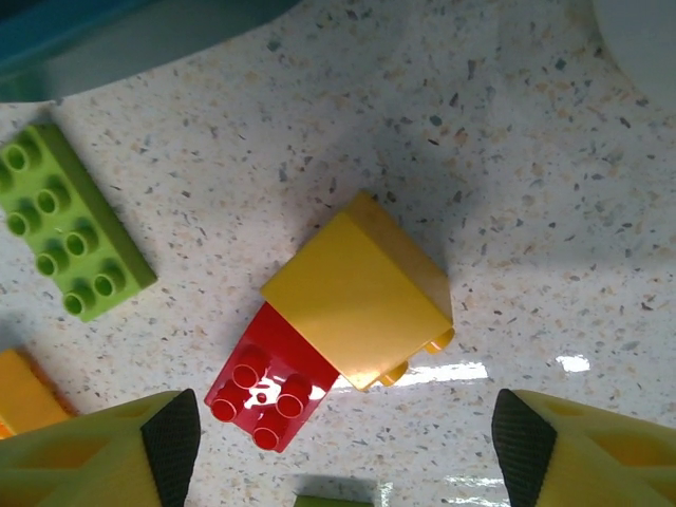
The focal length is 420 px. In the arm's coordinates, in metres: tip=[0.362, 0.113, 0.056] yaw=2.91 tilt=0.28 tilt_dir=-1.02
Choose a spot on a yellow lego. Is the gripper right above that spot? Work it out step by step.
Yellow lego: at (360, 290)
Going straight down, the gripper lands at: (356, 376)
Offset right in the picture ~ 0.002 m
Offset up in the picture ~ 0.024 m
Picture right, in the arm's axes = (cos(yaw), sin(yaw)) = (cos(2.91), sin(2.91)) = (-0.973, 0.230)
Picture up, in the arm's axes = (-sin(yaw), cos(yaw)) = (-0.230, -0.973)
Move = offset right * picture right + offset up * picture up = 0.002 * (-0.973, 0.230) + 0.024 * (-0.230, -0.973) = (-0.007, -0.023) m
Goal = tip + move = (0.362, 0.113) + (-0.007, -0.023) = (0.355, 0.090) m
Length of the move = sqrt((-0.007)**2 + (-0.023)**2) = 0.024 m
Lined up (within 0.02 m)? 0.024 >= 0.02, so no
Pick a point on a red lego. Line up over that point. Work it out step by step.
Red lego: at (273, 380)
Going straight down, the gripper lands at: (356, 376)
Offset right in the picture ~ -0.029 m
Offset up in the picture ~ -0.012 m
Picture right, in the arm's axes = (cos(yaw), sin(yaw)) = (cos(2.91), sin(2.91)) = (-0.973, 0.230)
Picture up, in the arm's axes = (-sin(yaw), cos(yaw)) = (-0.230, -0.973)
Move = offset right * picture right + offset up * picture up = -0.029 * (-0.973, 0.230) + (-0.012) * (-0.230, -0.973) = (0.031, 0.005) m
Goal = tip + move = (0.362, 0.113) + (0.031, 0.005) = (0.393, 0.118) m
Length of the move = sqrt(0.031**2 + 0.005**2) = 0.031 m
Already lined up (within 0.02 m)? 0.031 >= 0.02, so no
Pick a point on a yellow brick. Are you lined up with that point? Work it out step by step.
Yellow brick: at (29, 407)
Going straight down, the gripper lands at: (356, 376)
Offset right in the picture ~ -0.137 m
Offset up in the picture ~ -0.039 m
Picture right, in the arm's axes = (cos(yaw), sin(yaw)) = (cos(2.91), sin(2.91)) = (-0.973, 0.230)
Picture up, in the arm's axes = (-sin(yaw), cos(yaw)) = (-0.230, -0.973)
Move = offset right * picture right + offset up * picture up = -0.137 * (-0.973, 0.230) + (-0.039) * (-0.230, -0.973) = (0.142, 0.006) m
Goal = tip + move = (0.362, 0.113) + (0.142, 0.006) = (0.504, 0.119) m
Length of the move = sqrt(0.142**2 + 0.006**2) = 0.142 m
Lined up (within 0.02 m)? 0.142 >= 0.02, so no
